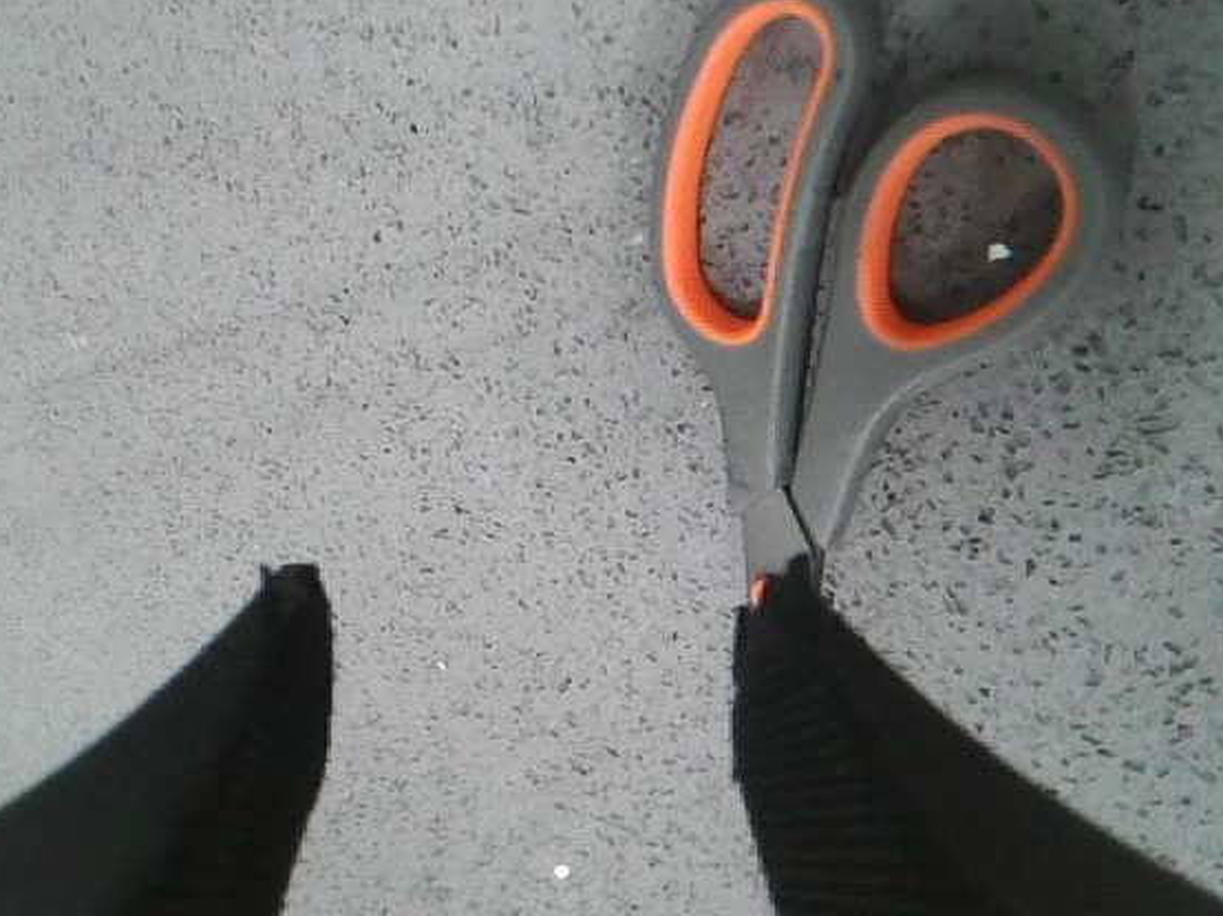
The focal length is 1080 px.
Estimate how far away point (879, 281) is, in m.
0.19
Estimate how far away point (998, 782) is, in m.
0.08
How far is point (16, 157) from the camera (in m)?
0.37
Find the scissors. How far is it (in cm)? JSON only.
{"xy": [798, 442], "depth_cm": 21.0}
